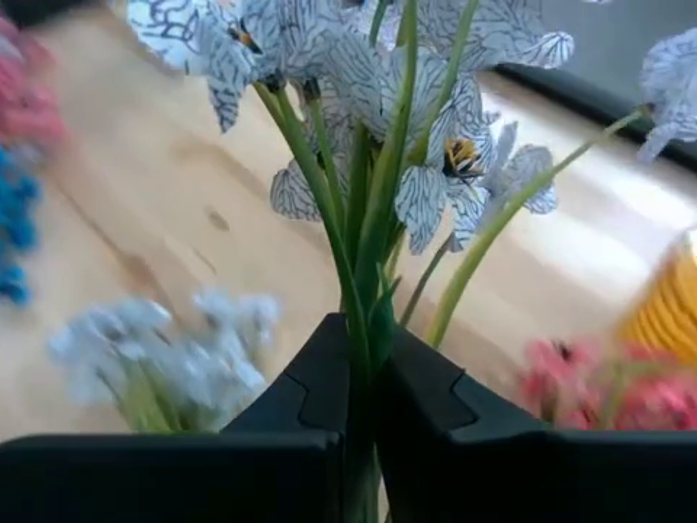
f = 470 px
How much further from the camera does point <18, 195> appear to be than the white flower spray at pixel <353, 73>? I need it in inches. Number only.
9.9
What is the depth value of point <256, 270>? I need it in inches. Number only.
12.7
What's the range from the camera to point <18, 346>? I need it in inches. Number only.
11.6
